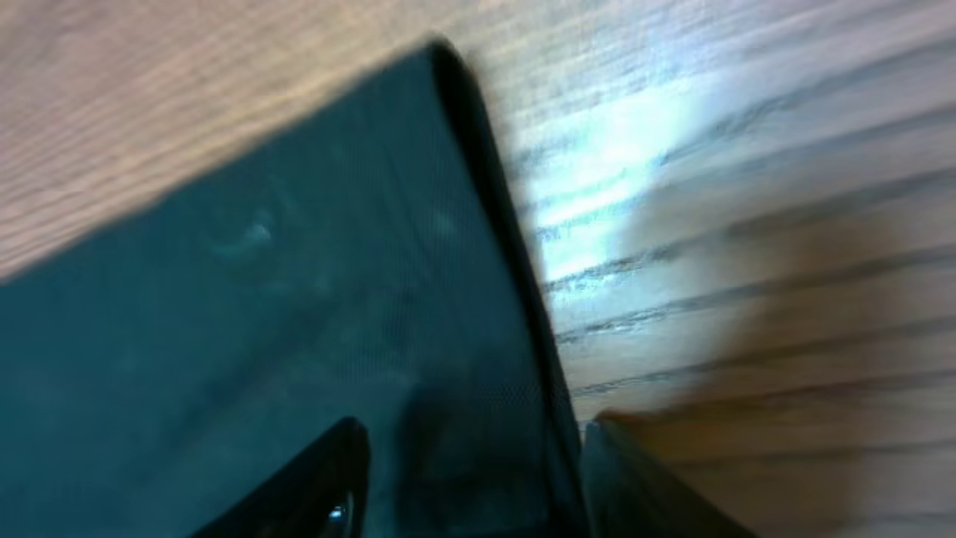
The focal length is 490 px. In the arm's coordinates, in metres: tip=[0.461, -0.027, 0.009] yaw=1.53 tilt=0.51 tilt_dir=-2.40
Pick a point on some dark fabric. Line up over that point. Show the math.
Dark fabric: at (309, 296)
Going straight down, the gripper lands at: (494, 421)
Gap right in the image ≈ -0.050 m
Gap up in the image ≈ 0.025 m
Image right, in the arm's axes = (cos(yaw), sin(yaw)) = (cos(1.53), sin(1.53)) = (0.041, 0.999)
Image up, in the arm's axes = (-sin(yaw), cos(yaw)) = (-0.999, 0.041)
Move = gap right × image right + gap up × image up = -0.050 × (0.041, 0.999) + 0.025 × (-0.999, 0.041) = (-0.027, -0.049) m
Goal = tip + move = (0.461, -0.027) + (-0.027, -0.049) = (0.434, -0.076) m
Distance to move = √((-0.027)² + (-0.049)²) = 0.056 m
Lined up before moving (within 0.02 m)? 0.056 ≥ 0.02, so no
